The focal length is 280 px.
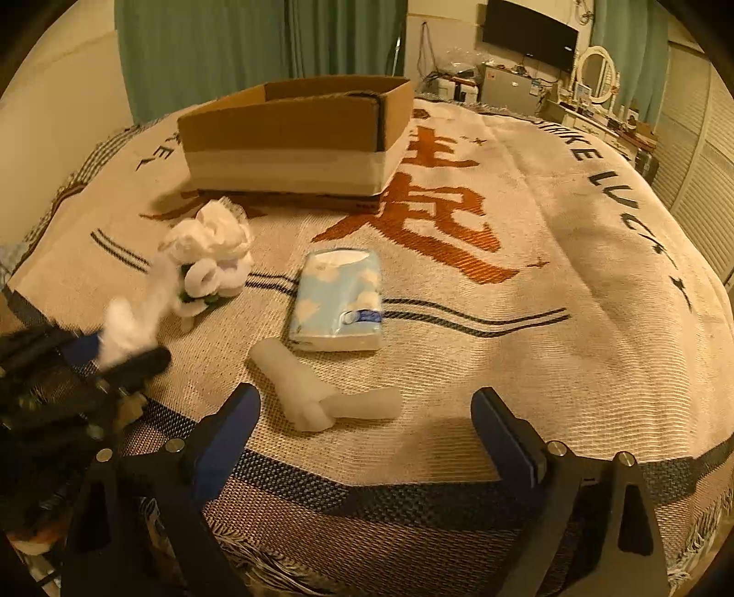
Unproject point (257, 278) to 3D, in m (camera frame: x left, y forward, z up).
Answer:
(0.081, 0.197, 0.022)

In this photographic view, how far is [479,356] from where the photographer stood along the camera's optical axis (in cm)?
15.8

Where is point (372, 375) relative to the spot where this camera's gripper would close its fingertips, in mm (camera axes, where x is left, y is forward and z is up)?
(-2, 25, -1)

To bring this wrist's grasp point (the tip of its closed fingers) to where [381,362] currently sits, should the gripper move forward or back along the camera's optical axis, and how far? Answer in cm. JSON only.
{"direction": "forward", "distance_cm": 3.0}

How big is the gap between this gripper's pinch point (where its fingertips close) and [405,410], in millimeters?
29

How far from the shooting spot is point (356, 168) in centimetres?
20.9

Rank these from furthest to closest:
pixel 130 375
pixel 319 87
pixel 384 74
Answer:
1. pixel 384 74
2. pixel 319 87
3. pixel 130 375

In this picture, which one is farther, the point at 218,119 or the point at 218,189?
the point at 218,189

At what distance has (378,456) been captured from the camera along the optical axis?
0.127 metres

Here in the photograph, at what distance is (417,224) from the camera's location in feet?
0.771

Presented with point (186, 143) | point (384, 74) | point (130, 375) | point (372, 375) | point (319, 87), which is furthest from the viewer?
point (384, 74)

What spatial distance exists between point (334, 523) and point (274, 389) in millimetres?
80

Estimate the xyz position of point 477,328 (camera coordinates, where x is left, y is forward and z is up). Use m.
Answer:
(-0.071, 0.172, -0.013)

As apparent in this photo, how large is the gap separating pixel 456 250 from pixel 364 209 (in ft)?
0.291

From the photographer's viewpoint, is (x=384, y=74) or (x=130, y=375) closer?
(x=130, y=375)

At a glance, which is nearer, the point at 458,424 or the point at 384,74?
the point at 458,424

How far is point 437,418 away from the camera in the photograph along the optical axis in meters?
0.135

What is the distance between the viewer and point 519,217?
245mm

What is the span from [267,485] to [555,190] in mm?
376

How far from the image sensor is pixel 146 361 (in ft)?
0.355

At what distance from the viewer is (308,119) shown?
0.179 meters

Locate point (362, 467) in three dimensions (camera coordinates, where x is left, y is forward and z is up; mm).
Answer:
(2, 124, -79)

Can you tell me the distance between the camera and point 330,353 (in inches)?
6.44

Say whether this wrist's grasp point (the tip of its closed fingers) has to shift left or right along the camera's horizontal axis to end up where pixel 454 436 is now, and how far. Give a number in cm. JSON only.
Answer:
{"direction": "right", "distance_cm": 4.1}

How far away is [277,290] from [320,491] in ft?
0.435

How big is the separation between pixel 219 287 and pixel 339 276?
0.256 feet

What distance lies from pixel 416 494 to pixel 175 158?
557 mm
